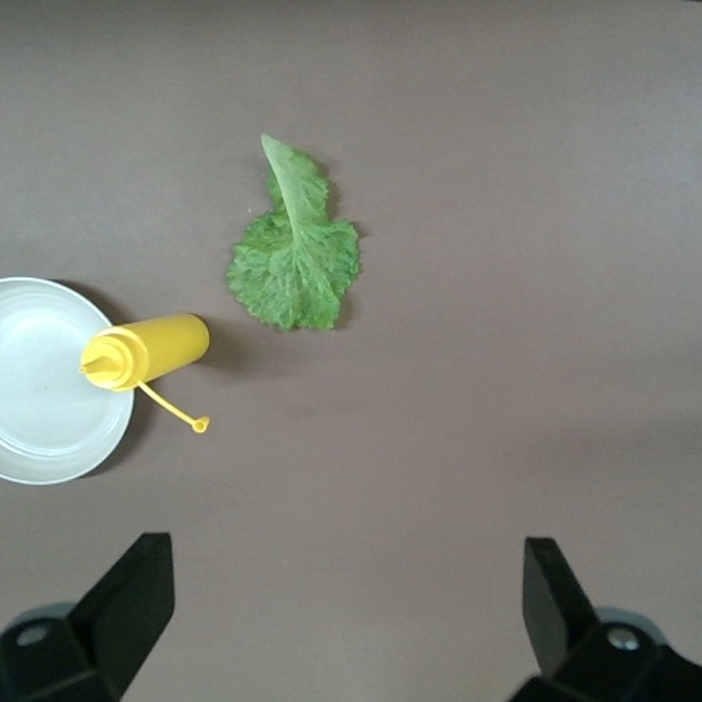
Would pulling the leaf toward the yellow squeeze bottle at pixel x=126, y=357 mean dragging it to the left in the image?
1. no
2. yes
2.
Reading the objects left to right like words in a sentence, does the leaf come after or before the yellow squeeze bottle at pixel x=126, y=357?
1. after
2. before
1.
